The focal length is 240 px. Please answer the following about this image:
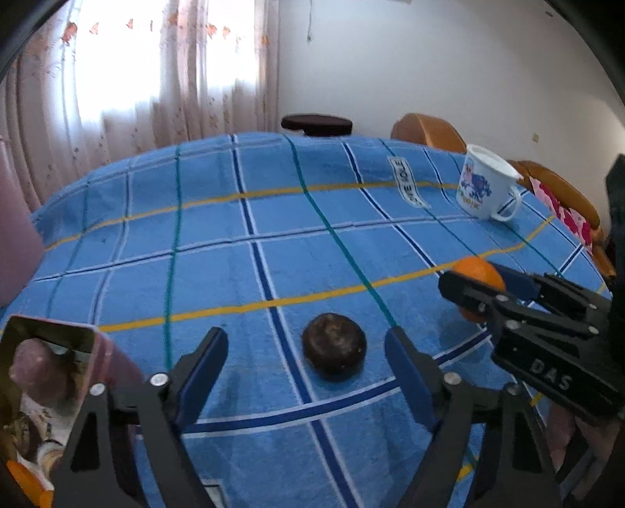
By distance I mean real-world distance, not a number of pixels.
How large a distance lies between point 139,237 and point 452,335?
12.33 inches

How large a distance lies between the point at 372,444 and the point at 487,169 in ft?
1.150

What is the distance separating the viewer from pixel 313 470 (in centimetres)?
9.0

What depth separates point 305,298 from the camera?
0.567 ft

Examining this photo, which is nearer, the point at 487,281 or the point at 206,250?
the point at 487,281

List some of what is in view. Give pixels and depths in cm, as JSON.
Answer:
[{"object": "pink metal box", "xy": [112, 358], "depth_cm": 8.9}, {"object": "blue checked tablecloth", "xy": [234, 266], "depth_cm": 19.3}, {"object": "dark brown round fruit", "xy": [334, 346], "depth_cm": 12.4}]

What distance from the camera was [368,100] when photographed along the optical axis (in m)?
1.820

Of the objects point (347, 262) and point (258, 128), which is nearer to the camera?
point (347, 262)

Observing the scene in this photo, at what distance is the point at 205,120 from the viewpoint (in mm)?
1203

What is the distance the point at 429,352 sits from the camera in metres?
0.142

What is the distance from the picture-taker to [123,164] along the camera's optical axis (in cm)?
24.5

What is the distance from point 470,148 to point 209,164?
37.4 cm

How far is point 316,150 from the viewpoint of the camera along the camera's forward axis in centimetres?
28.9

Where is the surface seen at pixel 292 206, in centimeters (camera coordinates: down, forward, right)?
(-6.8, 26.2, -1.5)

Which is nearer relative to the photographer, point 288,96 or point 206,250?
point 206,250

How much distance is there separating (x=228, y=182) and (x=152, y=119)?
1088 millimetres

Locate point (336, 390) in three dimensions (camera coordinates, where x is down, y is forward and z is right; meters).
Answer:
(0.071, 0.125, 0.018)

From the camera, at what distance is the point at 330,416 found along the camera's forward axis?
0.113 m
